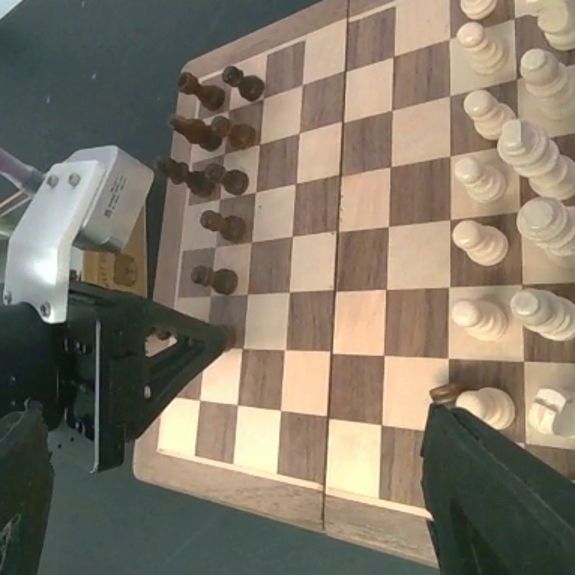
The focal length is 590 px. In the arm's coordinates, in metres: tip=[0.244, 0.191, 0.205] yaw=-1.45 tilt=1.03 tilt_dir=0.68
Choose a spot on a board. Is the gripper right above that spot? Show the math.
Board: at (301, 427)
Where the gripper would land: (546, 448)
Offset right in the image: about -0.109 m
Offset up in the image: about 0.011 m
Image right, in the arm's axes = (cos(yaw), sin(yaw)) = (cos(-1.45), sin(-1.45)) = (0.121, -0.993)
Image up, in the arm's axes = (-sin(yaw), cos(yaw)) = (0.993, 0.121)
Move = offset right * image right + offset up * image up = -0.109 * (0.121, -0.993) + 0.011 * (0.993, 0.121) = (-0.002, 0.110) m
New position = tip + move = (0.244, 0.191) + (-0.002, 0.110) = (0.242, 0.301) m
Length of the move = sqrt((-0.002)^2 + 0.110^2) = 0.110 m
Lined up (within 0.02 m)? 0.110 >= 0.02, so no
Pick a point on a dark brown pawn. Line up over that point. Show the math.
Dark brown pawn: at (210, 96)
Where the gripper would land: (546, 448)
Offset right in the image: about -0.161 m
Offset up in the image: about 0.219 m
Image right, in the arm's axes = (cos(yaw), sin(yaw)) = (cos(-1.45), sin(-1.45)) = (0.121, -0.993)
Image up, in the arm's axes = (-sin(yaw), cos(yaw)) = (0.993, 0.121)
Move = offset right * image right + offset up * image up = -0.161 * (0.121, -0.993) + 0.219 * (0.993, 0.121) = (0.198, 0.186) m
New position = tip + move = (0.244, 0.191) + (0.198, 0.186) = (0.442, 0.377) m
Length of the move = sqrt(0.198^2 + 0.186^2) = 0.272 m
Lined up before moving (within 0.02 m)? 0.272 >= 0.02, so no
